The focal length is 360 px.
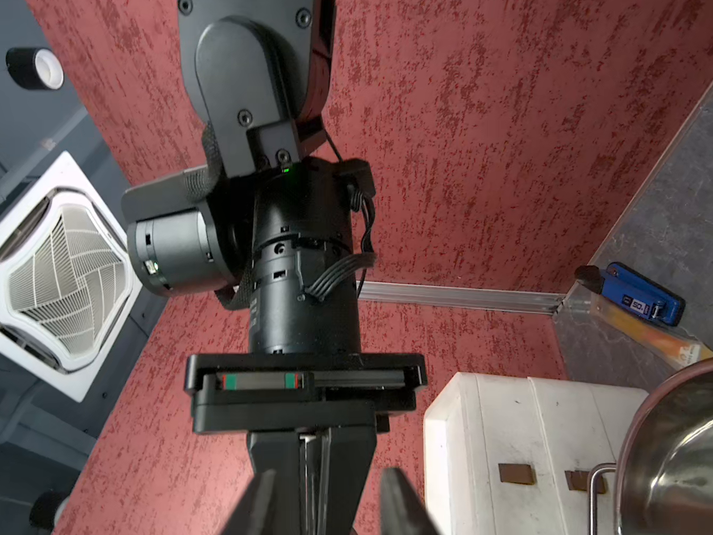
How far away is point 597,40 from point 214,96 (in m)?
0.56

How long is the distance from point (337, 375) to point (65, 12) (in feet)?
2.36

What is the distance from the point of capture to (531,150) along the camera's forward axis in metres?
0.62

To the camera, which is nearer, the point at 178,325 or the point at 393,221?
the point at 393,221

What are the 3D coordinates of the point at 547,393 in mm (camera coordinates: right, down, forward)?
(265, 167, 520)

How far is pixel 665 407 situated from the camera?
28.7 cm

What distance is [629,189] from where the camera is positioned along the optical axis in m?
0.66

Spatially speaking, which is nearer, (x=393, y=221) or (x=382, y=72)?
(x=382, y=72)

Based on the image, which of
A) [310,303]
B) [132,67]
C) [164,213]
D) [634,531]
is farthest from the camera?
[132,67]

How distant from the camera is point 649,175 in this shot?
632 millimetres

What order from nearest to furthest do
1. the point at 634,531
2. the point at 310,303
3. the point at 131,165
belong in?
the point at 310,303, the point at 634,531, the point at 131,165

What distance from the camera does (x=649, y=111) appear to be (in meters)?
0.57

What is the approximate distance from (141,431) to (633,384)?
2.872 feet

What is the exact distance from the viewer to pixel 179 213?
19.3 cm

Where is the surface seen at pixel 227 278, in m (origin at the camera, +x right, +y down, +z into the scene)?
(-0.074, 0.006, 0.197)

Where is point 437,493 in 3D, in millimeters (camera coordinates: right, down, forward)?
(132, 354, 595)

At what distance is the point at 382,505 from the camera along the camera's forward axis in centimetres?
8.6

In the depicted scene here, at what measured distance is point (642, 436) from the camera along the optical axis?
11.85 inches

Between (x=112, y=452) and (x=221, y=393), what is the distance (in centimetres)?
75.5

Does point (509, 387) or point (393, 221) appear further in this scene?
point (393, 221)

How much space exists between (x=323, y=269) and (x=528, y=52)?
1.686 ft

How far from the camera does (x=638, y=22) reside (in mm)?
493

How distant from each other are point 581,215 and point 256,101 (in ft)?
2.37
